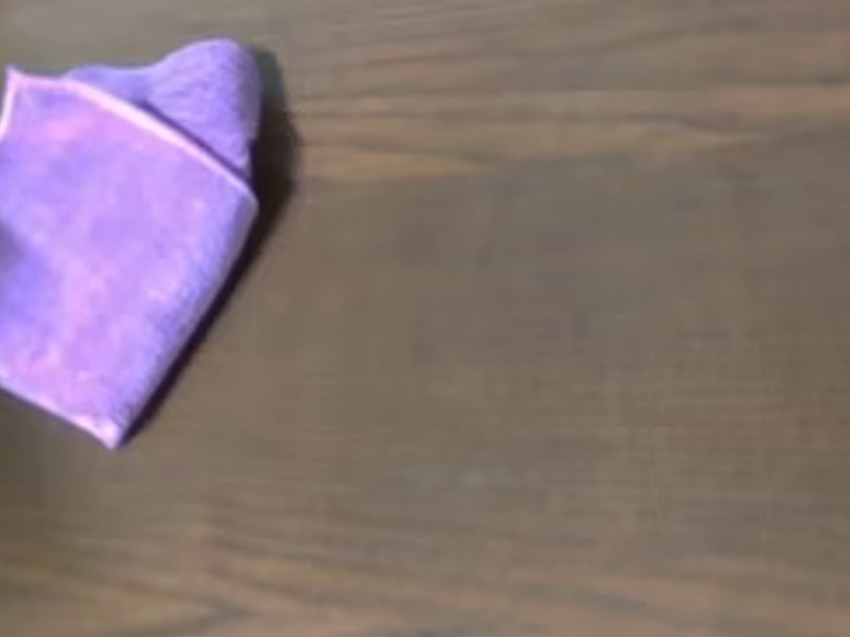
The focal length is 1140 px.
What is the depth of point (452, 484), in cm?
38.1
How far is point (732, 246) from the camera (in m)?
0.377
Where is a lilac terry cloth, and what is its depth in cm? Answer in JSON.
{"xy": [78, 250], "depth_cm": 44.6}
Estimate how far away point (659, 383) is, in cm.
36.7
